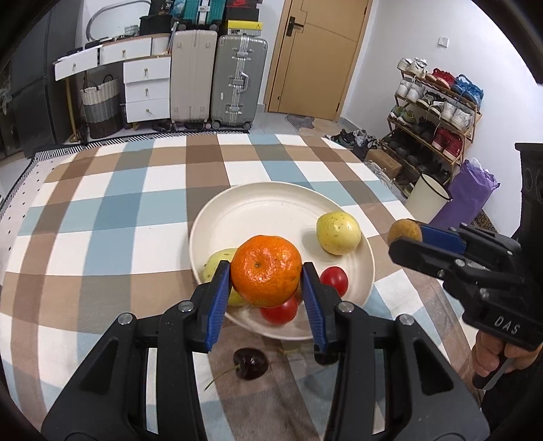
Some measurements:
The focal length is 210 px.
Give the pixel coordinates of a dark cherry.
x=250, y=363
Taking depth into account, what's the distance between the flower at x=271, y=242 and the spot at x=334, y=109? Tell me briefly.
No flower in view, so I can't say.
Point to a white bin, then give the depth in inches.
x=428, y=197, 39.8 inches
At which pixel can you see a yellow fruit, and how far away, in inches?
x=338, y=232, 9.2 inches
